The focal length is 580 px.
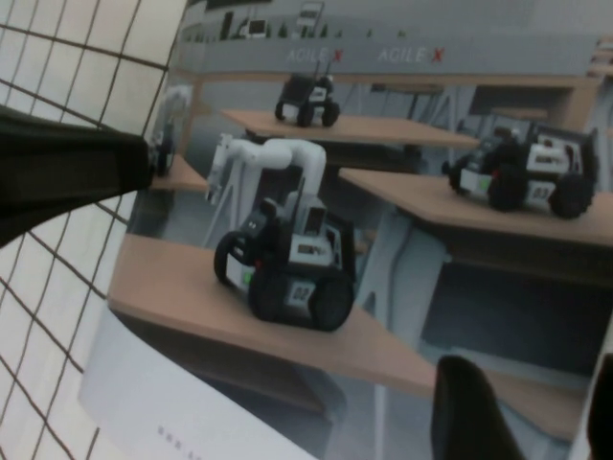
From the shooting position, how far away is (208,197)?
21.4 centimetres

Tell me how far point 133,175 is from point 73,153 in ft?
0.084

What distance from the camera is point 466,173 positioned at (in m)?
0.152

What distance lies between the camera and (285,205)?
187 millimetres

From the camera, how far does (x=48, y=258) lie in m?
0.350

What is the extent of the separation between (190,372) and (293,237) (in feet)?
0.222

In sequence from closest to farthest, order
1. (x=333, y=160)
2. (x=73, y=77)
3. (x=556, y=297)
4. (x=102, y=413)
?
(x=556, y=297) < (x=333, y=160) < (x=102, y=413) < (x=73, y=77)

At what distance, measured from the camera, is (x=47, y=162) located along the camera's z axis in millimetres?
245

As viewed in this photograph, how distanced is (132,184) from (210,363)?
0.097 metres

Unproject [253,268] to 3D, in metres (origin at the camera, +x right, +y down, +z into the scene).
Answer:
(-0.017, 0.009, 0.192)

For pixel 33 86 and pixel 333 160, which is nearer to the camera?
pixel 333 160

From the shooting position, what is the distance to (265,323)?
18.8 centimetres

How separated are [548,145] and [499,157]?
0.012 metres

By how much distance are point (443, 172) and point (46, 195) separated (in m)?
0.173

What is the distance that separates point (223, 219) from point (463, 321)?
0.096 metres

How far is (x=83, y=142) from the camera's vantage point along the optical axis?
9.76 inches

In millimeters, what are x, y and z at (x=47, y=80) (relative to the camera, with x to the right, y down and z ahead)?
(-173, -109, 394)

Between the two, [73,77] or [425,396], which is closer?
[425,396]

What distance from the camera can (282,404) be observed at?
0.587 feet

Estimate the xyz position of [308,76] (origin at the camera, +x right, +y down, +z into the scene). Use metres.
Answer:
(0.001, -0.055, 0.194)

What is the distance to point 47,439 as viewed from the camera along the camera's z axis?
31.5cm

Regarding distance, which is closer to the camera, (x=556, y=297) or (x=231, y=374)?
(x=556, y=297)

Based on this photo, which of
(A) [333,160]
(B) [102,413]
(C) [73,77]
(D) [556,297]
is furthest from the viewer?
(C) [73,77]
